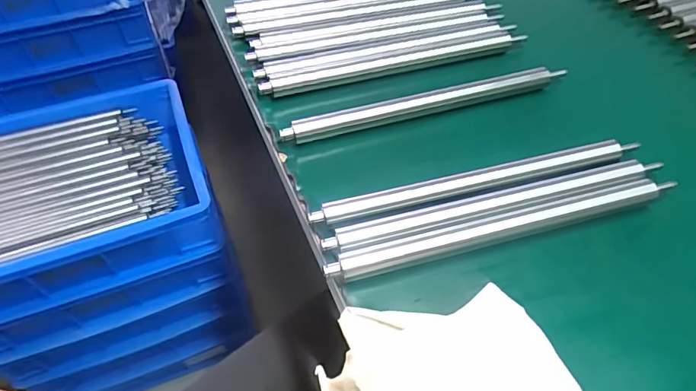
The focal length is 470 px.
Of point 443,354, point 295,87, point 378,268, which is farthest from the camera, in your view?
point 295,87

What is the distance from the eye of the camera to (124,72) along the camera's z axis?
1.017 metres

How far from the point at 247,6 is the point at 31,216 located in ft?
1.450

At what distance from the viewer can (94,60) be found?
974 millimetres

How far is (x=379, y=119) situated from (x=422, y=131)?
0.043 m

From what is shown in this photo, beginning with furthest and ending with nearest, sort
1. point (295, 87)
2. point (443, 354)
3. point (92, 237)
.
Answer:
point (92, 237), point (295, 87), point (443, 354)

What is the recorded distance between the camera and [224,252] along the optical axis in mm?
746

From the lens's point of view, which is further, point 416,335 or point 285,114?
point 285,114

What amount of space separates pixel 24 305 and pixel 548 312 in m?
0.656

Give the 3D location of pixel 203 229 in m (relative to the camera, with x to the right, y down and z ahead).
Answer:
(-0.214, 0.050, 0.695)

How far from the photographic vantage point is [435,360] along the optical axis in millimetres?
266

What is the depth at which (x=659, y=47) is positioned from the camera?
0.506 meters

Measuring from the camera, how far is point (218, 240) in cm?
71.3

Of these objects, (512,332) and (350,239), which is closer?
(512,332)

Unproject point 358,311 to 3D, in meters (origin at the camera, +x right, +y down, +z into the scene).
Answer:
(0.006, 0.073, 0.294)

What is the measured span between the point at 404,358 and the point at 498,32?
354 millimetres

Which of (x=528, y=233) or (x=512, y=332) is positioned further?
(x=528, y=233)

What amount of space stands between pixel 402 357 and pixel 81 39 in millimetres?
966

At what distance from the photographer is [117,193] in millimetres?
687

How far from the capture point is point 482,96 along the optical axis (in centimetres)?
42.5

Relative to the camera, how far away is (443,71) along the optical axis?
464 mm

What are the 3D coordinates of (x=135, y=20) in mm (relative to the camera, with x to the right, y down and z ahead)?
(-438, -362, 966)

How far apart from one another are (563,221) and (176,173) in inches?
23.61
